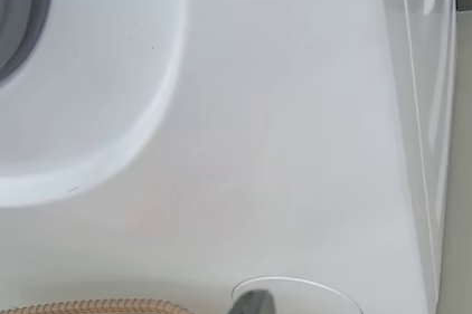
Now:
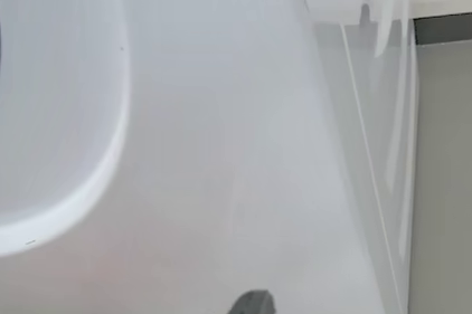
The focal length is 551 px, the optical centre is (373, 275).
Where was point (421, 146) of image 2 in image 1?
[456, 115]
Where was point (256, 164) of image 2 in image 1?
[305, 115]
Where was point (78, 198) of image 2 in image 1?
[121, 147]
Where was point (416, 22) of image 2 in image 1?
out of view
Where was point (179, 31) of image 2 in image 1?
out of view
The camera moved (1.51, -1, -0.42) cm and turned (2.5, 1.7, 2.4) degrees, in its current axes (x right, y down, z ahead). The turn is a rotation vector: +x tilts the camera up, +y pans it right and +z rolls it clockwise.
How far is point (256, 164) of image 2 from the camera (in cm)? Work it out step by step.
Match in image 1: (305, 115)
Lens distortion: small
Corrected for the turn = (305, 115) rotated by (-2.5, -1.7, -2.4) degrees = (283, 143)
Shift in x = 283 − 256 = 27 px
Pixels from centre = 283 − 373 = -90 px
Depth = (focal length × move right − pixels from centre × move ahead) ÷ shift = (551 × 1.51 − (-90) × (-0.42)) ÷ 27 = (832.01 − 37.8) ÷ 27 = 794.21 ÷ 27 = 29.4 cm
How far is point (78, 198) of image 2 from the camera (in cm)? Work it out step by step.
Match in image 1: (121, 147)
Lens distortion: small
Corrected for the turn = (121, 147) rotated by (-2.5, -1.7, -2.4) degrees = (99, 181)
Shift in x = 99 − 78 = 21 px
Pixels from centre = 99 − 373 = -274 px
Depth = (focal length × move right − pixels from centre × move ahead) ÷ shift = (551 × 1.51 − (-274) × (-0.42)) ÷ 21 = (832.01 − 115.08) ÷ 21 = 716.93 ÷ 21 = 34.1 cm
